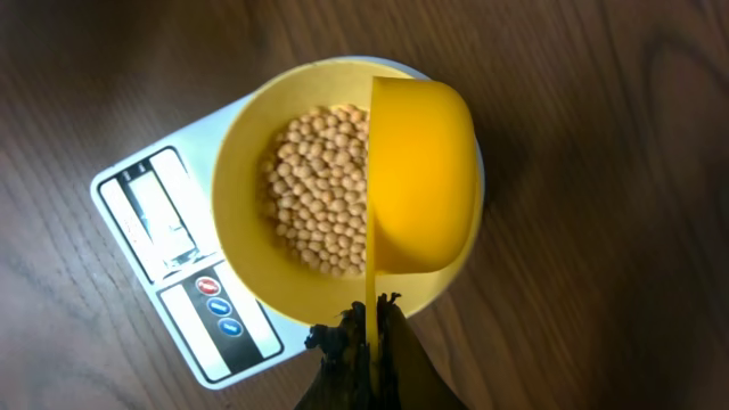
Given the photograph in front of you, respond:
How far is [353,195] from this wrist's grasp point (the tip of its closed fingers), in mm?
104

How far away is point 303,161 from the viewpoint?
0.622 feet

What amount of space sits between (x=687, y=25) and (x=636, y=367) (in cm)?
24.6

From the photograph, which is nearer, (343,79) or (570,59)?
(343,79)

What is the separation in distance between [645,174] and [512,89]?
0.379 ft

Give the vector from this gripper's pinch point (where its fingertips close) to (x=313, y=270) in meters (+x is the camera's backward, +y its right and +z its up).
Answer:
(-0.097, -0.024, 0.000)

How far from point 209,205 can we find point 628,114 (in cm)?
28.5

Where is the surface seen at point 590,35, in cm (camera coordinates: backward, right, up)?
(-24.8, 15.6, 11.3)

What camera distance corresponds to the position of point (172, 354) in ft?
0.797

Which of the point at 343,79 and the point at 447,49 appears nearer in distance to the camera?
the point at 343,79

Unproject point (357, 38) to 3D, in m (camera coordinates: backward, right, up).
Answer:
(-0.236, -0.002, 0.105)

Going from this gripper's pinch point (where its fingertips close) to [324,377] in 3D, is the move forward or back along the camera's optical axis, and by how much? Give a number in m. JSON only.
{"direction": "back", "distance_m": 0.029}

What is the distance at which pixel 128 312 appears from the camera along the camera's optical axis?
239mm

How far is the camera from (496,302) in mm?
258

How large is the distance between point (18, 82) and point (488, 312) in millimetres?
334

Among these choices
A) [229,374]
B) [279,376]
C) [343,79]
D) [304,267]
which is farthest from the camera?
[279,376]

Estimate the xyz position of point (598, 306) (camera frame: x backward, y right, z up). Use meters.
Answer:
(-0.265, 0.172, -0.075)

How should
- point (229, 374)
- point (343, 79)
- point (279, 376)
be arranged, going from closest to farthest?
point (343, 79)
point (229, 374)
point (279, 376)

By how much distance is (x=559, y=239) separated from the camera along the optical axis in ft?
0.846

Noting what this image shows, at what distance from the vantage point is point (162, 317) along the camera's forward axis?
227 millimetres

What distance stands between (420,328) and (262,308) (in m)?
0.108

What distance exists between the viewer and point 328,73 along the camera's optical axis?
0.162 m

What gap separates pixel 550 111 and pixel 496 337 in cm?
16.1

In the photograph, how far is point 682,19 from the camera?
0.252 meters

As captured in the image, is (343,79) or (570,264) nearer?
(343,79)

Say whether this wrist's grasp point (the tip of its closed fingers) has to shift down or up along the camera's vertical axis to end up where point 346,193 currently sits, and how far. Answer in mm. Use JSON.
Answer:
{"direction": "up", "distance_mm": 40}

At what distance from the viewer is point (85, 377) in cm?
24.0
